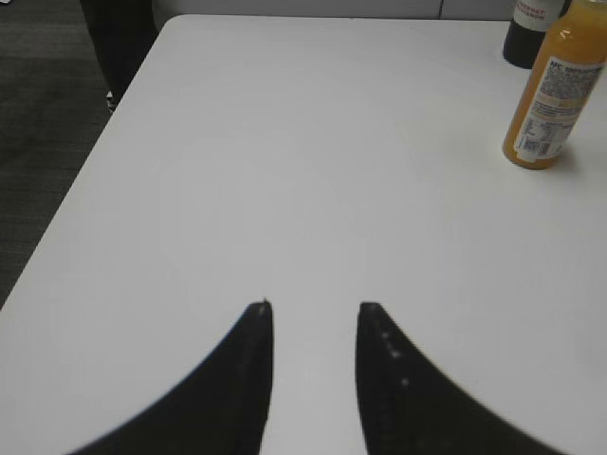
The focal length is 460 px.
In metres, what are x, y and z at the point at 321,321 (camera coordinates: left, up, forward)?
(-0.012, -0.088, 0.380)

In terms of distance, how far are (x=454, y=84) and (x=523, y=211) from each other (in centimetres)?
20.9

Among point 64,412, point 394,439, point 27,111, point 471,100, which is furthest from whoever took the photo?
point 27,111

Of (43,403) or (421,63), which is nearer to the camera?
(43,403)

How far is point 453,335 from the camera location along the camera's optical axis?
0.366 meters

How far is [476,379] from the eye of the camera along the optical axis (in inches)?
13.47

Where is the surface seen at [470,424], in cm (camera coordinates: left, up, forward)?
(-2.4, -3.0, 6.8)

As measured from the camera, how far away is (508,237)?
0.422m

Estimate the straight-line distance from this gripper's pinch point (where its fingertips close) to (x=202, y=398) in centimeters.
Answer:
4.9

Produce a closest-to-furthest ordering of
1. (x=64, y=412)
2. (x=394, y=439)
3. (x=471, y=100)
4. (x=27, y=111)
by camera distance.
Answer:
(x=394, y=439) < (x=64, y=412) < (x=471, y=100) < (x=27, y=111)

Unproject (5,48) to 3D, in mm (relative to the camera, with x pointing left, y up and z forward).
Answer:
(1295, 713, 2016)

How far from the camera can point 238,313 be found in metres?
0.390

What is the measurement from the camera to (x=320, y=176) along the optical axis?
0.489 m

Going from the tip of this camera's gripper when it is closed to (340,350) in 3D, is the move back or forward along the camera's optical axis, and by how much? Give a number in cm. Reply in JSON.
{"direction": "forward", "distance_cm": 24.3}

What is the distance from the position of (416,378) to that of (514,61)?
0.612 meters

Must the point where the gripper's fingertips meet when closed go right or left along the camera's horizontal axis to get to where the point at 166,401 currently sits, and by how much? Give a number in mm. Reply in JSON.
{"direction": "left", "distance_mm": 24}

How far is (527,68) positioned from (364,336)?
594 mm

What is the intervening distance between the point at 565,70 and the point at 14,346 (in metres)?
0.517

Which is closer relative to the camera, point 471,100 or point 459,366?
point 459,366

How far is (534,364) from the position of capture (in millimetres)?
347

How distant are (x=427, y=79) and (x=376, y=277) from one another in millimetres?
305

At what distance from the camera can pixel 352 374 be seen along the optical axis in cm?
35.1

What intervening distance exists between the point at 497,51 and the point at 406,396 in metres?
0.638

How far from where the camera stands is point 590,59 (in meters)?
0.389

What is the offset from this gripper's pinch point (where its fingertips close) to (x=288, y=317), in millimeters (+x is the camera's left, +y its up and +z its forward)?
(17, -53, 265)

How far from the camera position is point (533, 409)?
0.326 m

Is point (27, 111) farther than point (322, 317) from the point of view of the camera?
Yes
